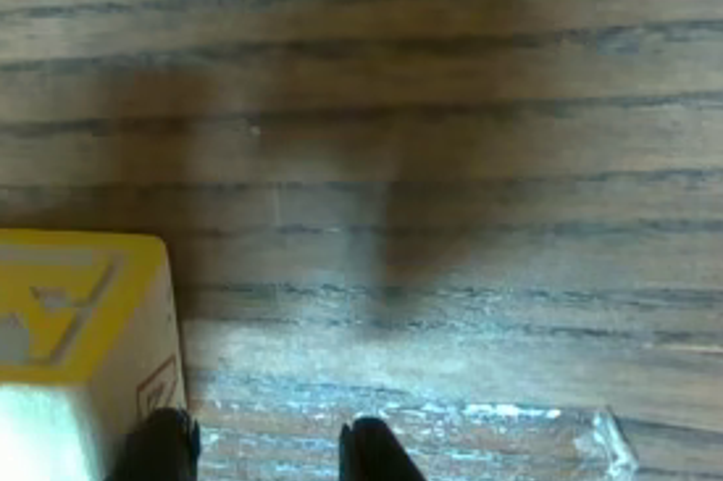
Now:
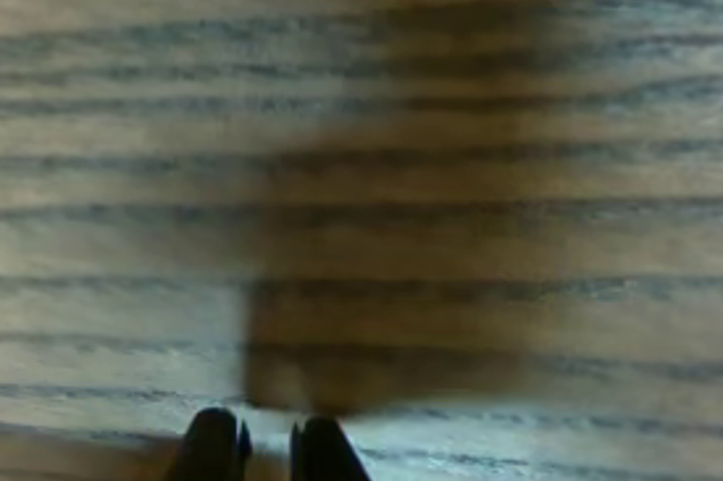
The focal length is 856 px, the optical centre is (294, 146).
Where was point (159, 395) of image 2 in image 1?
out of view
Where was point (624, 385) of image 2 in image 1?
out of view
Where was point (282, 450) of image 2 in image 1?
on the gripper
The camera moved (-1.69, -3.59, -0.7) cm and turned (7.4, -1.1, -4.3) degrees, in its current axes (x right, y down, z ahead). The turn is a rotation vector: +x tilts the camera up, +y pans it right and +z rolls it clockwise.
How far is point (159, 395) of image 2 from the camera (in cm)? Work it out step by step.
In image 1: out of view, so can't triangulate
Depth by eye ~ 10.8 cm
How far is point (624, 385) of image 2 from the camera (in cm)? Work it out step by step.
In image 1: out of view, so can't triangulate
Depth by eye ~ 9.6 cm
